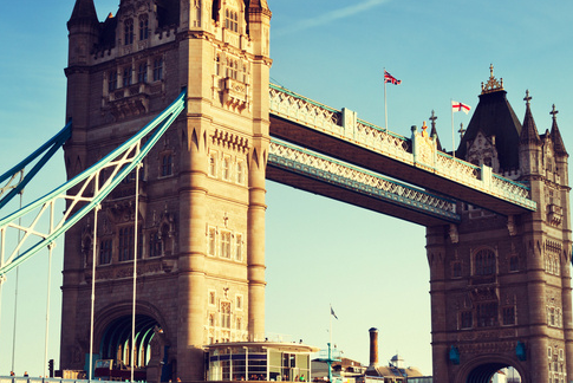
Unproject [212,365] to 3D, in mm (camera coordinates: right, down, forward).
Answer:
(-4045, 9465, 58447)

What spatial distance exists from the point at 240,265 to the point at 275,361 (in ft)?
24.7

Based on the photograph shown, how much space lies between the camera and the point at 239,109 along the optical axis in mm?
64569

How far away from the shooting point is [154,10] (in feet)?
214

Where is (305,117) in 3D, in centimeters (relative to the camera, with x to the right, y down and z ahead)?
(121, -472, 6919)

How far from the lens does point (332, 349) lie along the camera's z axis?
65.0 m

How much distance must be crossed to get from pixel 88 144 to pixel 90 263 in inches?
285

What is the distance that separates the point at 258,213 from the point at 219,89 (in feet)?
25.3

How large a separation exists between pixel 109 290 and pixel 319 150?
1880cm

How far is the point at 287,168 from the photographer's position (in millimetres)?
71055

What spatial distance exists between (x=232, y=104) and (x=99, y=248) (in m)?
12.0

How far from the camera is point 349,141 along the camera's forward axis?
71726 millimetres

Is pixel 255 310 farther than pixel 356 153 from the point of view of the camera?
No

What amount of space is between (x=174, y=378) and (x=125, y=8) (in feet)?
75.6

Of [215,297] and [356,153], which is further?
[356,153]

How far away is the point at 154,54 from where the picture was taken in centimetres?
6445

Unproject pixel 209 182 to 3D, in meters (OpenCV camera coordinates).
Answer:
(-4.40, -0.51, 61.93)

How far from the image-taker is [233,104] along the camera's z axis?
2519 inches

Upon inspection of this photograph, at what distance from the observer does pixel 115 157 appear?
59742 millimetres

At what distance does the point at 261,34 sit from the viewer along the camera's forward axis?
219 feet
